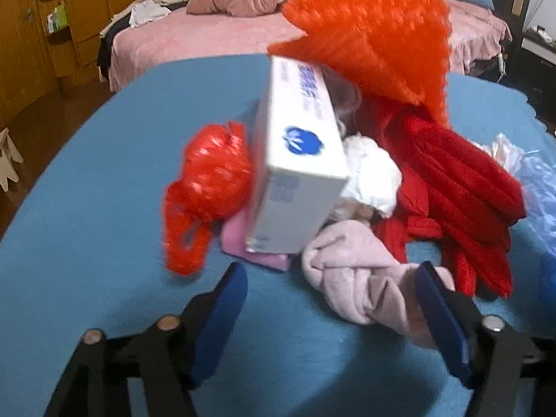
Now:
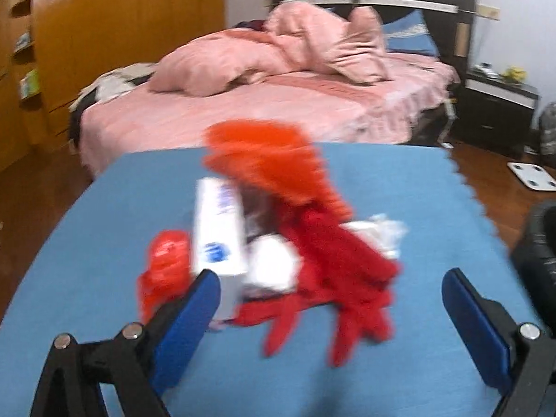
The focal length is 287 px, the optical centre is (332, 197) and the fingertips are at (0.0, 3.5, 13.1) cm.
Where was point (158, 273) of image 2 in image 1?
[198, 180]
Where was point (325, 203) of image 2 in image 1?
[435, 110]
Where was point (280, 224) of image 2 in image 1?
[375, 129]
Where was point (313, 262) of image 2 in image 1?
[422, 181]
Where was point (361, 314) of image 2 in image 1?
[477, 258]
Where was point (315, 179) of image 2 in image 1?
[434, 71]
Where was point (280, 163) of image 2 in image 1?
[397, 36]
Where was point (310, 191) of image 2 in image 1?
[421, 88]
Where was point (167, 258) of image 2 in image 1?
[214, 159]
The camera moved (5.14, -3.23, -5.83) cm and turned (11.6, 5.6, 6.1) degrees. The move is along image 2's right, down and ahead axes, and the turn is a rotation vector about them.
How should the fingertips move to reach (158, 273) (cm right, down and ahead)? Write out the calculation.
Match in image 1: (198, 180)
Lens distortion: too large to triangulate
Depth ≈ 17.4 cm
Right of the camera ≈ -12.5 cm
Down from the camera ≈ 5.5 cm
From the fingertips = (right, down, depth) − fingertips = (-12.5, 5.5, 17.4) − (0.0, 3.5, 13.1) = (-12.5, 2.0, 4.3) cm
Would closing now pinch that exact spot? no
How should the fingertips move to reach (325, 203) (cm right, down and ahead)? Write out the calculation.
Match in image 1: (435, 110)
Lens distortion: small
With the camera's turn undone = (435, 110) rotated by (-11.6, -5.6, -6.1) degrees = (395, 164)
Disparity in x = 395 − 325 = 70 px
Pixels from centre = 395 − 332 = 63 px
Depth = (focal length × move right − pixels from centre × move ahead) / disparity = (287 × 5.14 − 63 × (-5.83)) / 70 = (1475.18 − (-367.29)) / 70 = 1842.47 / 70 = 26.3 cm
Right of the camera = (x − centre x) × depth / focal length = (325 − 332) × 26.3 / 287 = -0.6 cm
Down from the camera = (y − centre y) × depth / focal length = (203 − 197) × 26.3 / 287 = 0.5 cm
From the fingertips = (right, down, depth) − fingertips = (-0.6, 0.5, 26.3) − (0.0, 3.5, 13.1) = (-0.6, -3.0, 13.2) cm
Would closing now pinch that exact spot? no
